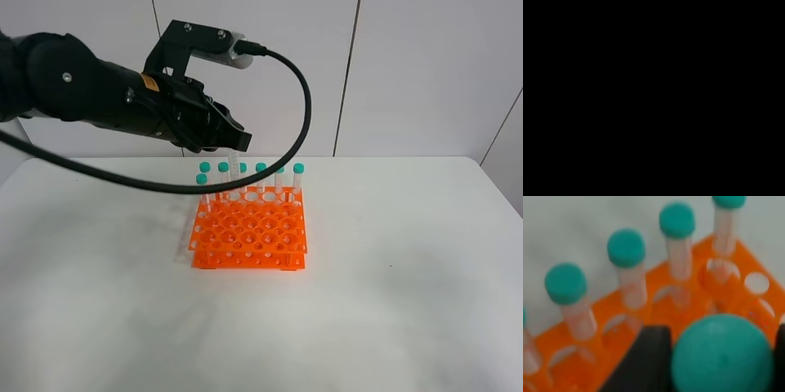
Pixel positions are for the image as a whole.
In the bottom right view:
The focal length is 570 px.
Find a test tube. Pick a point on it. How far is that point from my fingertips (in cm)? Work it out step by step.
Where the fingertips would meet: pixel (724, 365), depth ≈ 12.4 cm
Test tube: pixel (721, 360), depth ≈ 11.2 cm
Forward = object depth - fingertip depth = 11.2 - 12.4 = -1.2 cm
Right of the fingertips ≈ -0.1 cm
Down from the fingertips ≈ -0.4 cm
Straight-line distance = sqrt(forward^2 + right^2 + down^2) = sqrt((-1.2)^2 + (-0.1)^2 + (-0.4)^2) = 1.3 cm
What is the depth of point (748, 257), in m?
0.406
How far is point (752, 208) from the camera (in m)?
0.487
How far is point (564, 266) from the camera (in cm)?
30.1
